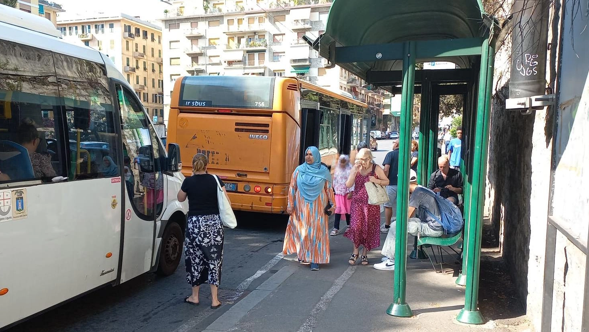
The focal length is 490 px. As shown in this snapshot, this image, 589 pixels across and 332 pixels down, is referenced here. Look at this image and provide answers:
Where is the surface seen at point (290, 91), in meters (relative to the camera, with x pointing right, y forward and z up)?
(-0.08, 8.97, 1.37)

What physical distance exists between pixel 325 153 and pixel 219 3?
2640 inches

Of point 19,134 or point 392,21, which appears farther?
point 392,21

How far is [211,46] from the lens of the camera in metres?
70.3

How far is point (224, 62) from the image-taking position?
6906 centimetres

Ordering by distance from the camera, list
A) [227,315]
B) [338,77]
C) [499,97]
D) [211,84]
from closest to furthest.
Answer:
[227,315], [499,97], [211,84], [338,77]

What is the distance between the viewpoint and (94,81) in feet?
16.0

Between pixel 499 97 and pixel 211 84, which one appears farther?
pixel 211 84

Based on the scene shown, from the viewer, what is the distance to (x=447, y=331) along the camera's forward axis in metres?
4.43

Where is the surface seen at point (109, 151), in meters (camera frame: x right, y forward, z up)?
(-1.89, 4.94, 0.14)

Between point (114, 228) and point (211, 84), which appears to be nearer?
point (114, 228)

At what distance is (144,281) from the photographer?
6.30m

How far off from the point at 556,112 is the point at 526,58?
55 cm

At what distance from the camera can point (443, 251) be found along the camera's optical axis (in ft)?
24.9

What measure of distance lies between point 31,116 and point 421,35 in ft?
15.6

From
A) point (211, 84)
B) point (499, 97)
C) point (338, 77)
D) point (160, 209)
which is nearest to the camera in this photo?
point (160, 209)

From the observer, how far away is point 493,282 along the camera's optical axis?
232 inches

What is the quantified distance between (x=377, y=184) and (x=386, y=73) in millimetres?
1784

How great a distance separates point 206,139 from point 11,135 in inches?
214

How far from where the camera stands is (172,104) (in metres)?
9.36

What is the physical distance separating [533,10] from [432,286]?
3.47 meters

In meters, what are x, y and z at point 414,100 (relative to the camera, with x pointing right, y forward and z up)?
(4.33, 17.47, 2.36)

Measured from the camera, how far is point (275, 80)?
29.4ft
